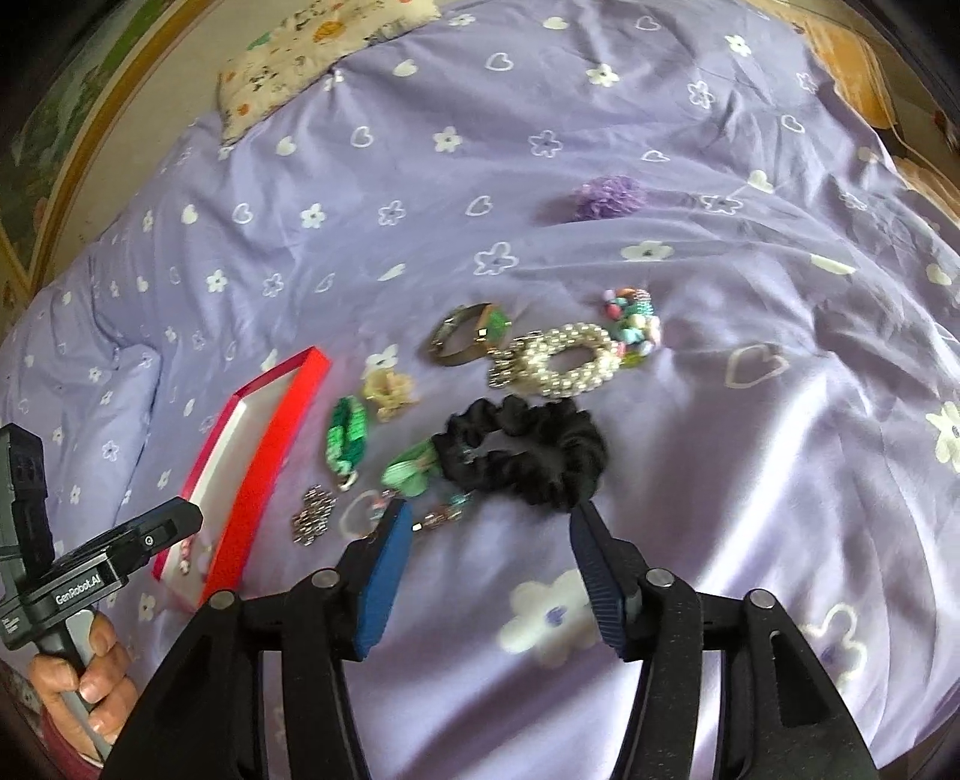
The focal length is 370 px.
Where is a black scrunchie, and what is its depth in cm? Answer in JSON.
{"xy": [555, 423], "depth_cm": 17.8}
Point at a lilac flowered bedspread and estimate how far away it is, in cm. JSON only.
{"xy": [785, 448], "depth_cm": 12.1}
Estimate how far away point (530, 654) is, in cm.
12.1
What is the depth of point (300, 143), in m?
0.431
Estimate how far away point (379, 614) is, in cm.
7.6
